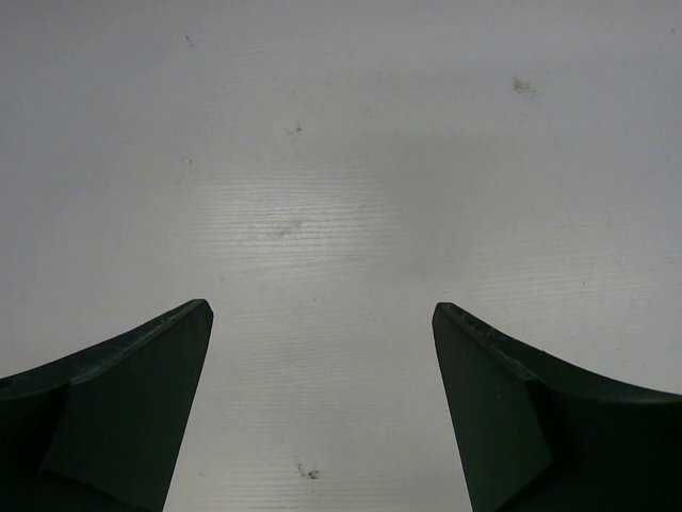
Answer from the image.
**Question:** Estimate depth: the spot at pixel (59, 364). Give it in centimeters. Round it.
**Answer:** Approximately 9 centimeters.

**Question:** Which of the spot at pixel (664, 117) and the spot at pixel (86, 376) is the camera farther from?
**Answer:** The spot at pixel (664, 117).

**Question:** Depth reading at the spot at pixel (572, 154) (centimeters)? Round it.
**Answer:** Approximately 34 centimeters.

